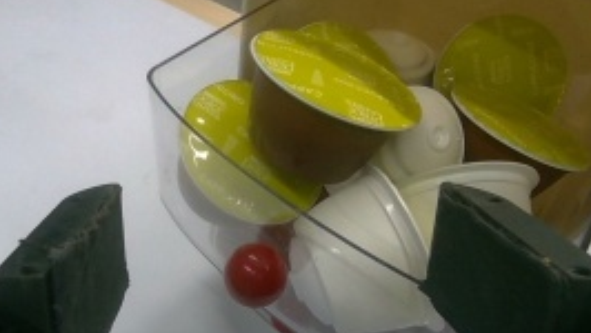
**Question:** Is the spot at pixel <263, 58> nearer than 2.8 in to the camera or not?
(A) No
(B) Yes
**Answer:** A

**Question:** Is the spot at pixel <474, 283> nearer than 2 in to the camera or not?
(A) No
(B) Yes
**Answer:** A

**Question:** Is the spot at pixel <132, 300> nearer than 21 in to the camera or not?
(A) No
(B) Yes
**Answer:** B

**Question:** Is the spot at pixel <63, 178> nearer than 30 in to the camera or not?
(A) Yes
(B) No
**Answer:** A

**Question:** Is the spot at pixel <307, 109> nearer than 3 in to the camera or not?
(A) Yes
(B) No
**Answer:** B

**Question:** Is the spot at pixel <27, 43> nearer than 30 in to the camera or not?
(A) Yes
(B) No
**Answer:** A

